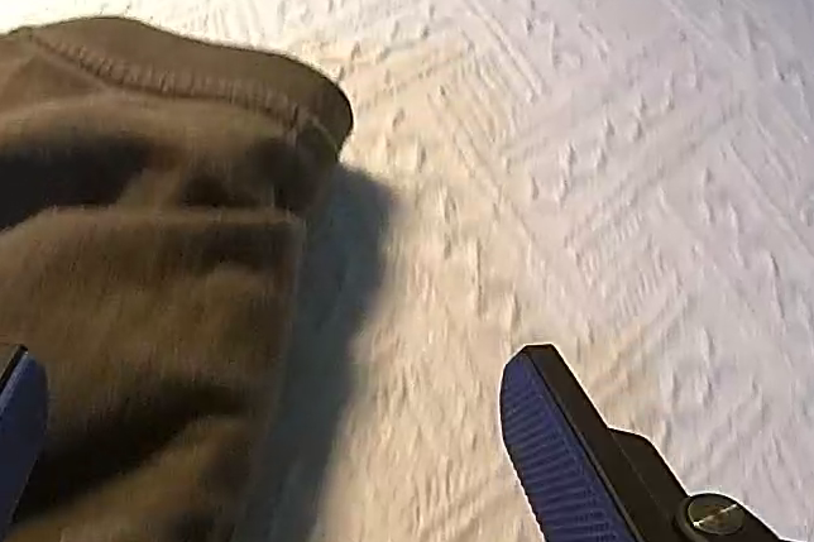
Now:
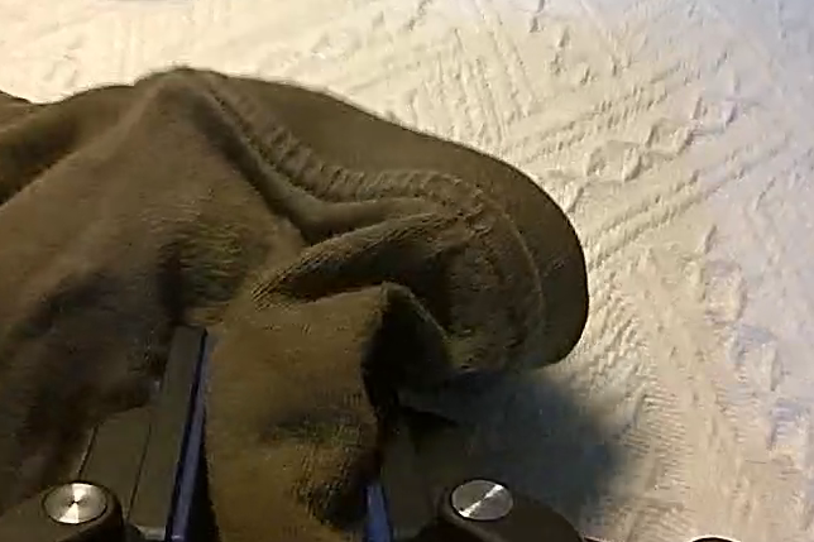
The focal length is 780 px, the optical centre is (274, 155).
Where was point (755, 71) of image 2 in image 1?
out of view
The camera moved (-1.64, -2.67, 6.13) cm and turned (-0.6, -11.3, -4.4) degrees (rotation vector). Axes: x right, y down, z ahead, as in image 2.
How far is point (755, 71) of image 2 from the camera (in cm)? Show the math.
Match in image 1: out of view, so can't triangulate
Depth by eye ~ 18.2 cm
